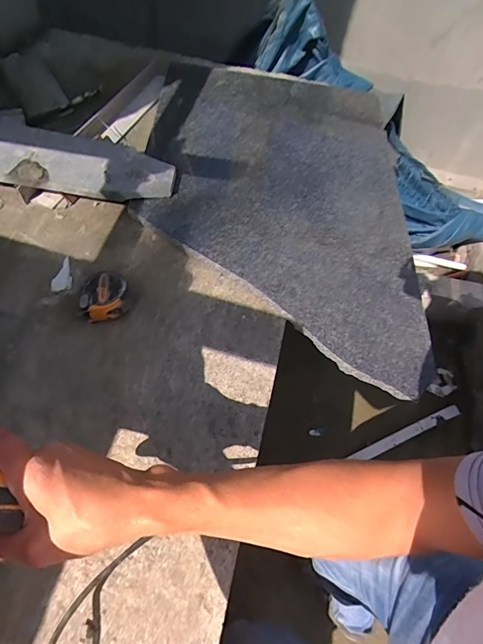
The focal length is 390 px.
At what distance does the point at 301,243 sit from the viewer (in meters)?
0.681

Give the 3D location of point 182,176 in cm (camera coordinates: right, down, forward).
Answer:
(-11.1, -27.1, 72.6)

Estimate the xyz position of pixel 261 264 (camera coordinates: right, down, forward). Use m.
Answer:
(0.033, -0.096, 0.648)

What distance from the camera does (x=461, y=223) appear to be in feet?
4.772

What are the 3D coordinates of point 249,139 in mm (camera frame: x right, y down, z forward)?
(17, -378, 807)

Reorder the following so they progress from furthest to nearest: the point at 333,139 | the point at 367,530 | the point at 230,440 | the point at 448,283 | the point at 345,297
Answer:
1. the point at 448,283
2. the point at 333,139
3. the point at 345,297
4. the point at 230,440
5. the point at 367,530

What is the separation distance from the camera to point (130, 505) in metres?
0.305

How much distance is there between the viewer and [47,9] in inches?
56.24

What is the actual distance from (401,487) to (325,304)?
1.085 ft

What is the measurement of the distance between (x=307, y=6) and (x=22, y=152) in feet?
2.333

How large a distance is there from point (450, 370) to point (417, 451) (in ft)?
1.243

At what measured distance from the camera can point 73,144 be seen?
0.699 meters

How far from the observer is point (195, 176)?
736mm

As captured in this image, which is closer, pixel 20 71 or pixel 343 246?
pixel 343 246

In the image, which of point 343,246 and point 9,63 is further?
point 9,63

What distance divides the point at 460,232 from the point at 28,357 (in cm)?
151.3

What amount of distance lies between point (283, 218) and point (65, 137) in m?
0.423

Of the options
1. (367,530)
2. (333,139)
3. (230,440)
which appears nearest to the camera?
(367,530)

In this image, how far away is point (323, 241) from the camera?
690 mm

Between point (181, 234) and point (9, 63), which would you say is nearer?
point (181, 234)

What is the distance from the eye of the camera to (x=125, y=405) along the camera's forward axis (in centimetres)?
53.0

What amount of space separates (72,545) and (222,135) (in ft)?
2.497

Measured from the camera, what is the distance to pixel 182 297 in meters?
0.623
